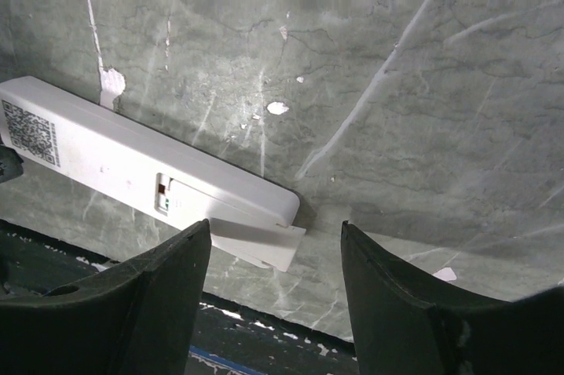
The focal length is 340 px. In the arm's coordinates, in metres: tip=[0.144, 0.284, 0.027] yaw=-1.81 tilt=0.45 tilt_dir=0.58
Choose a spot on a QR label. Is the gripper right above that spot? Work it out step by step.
QR label: pixel (32, 132)
Spot straight below the gripper: (274, 229)
Error right in the picture ≈ -0.116 m
Error up in the picture ≈ 0.032 m
Picture right, in the arm's axes = (cos(yaw), sin(yaw)) = (cos(-1.81), sin(-1.81)) = (-0.237, -0.972)
Picture up, in the arm's axes = (-sin(yaw), cos(yaw)) = (0.972, -0.237)
Move = error right × picture right + error up × picture up = -0.116 × (-0.237, -0.972) + 0.032 × (0.972, -0.237) = (0.059, 0.105) m
Goal = tip + move = (0.144, 0.284) + (0.059, 0.105) = (0.203, 0.389) m
Distance to move = √(0.059² + 0.105²) = 0.120 m
Lined up (within 0.02 m)? 0.120 ≥ 0.02, so no
